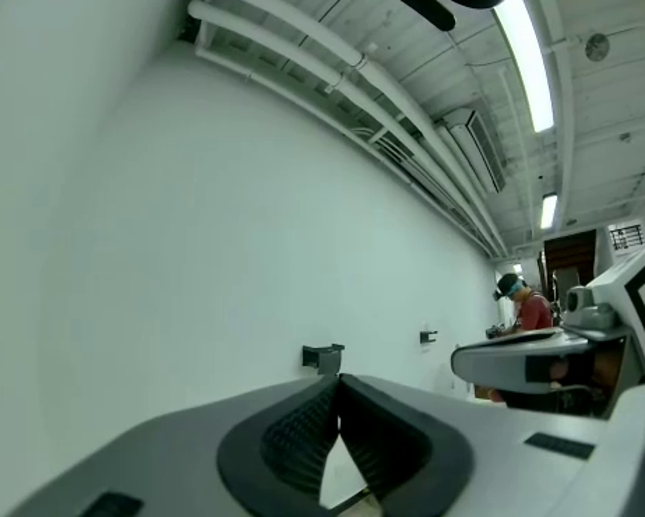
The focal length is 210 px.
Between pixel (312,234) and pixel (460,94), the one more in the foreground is pixel (312,234).
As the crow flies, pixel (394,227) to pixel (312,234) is 83.5 cm.
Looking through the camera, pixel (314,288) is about 103.7 cm away.
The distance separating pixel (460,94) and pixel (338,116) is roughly 102.8 cm.
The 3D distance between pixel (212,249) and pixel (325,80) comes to 112.5 cm.
